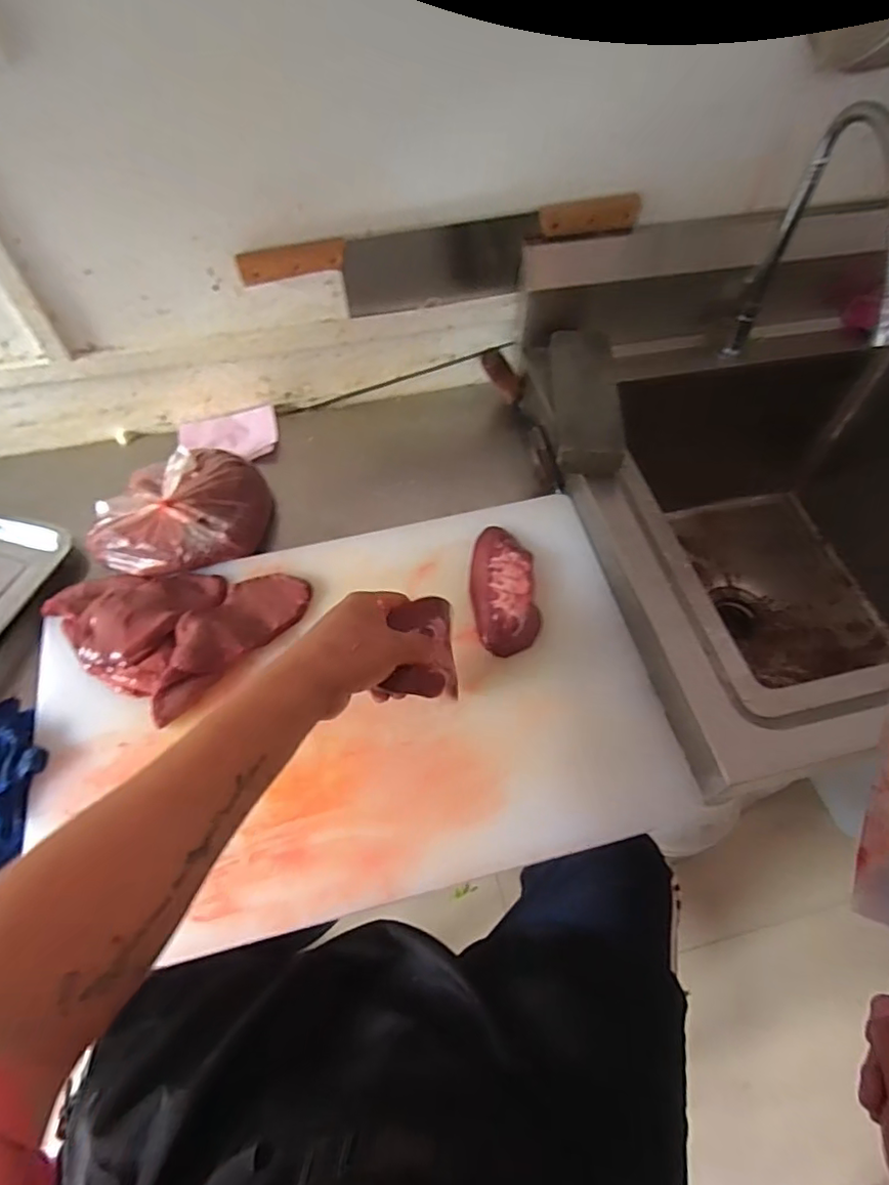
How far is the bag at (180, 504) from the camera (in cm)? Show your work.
Endpoints: (86, 542), (272, 492)
Physical span: about 21.8 cm
Apparent span = sqrt((272 - 86)^2 + (542 - 492)^2) = 193 px
Focal length: about 600 px
Depth = focal length * physical span / apparent span = 600 * 21.8 / 193 = 67.8 cm
